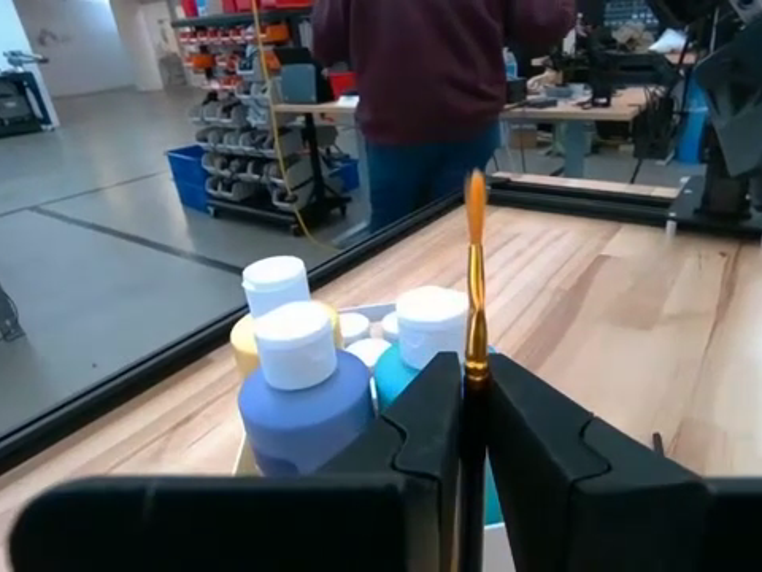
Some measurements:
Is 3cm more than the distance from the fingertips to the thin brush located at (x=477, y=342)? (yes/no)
Yes.

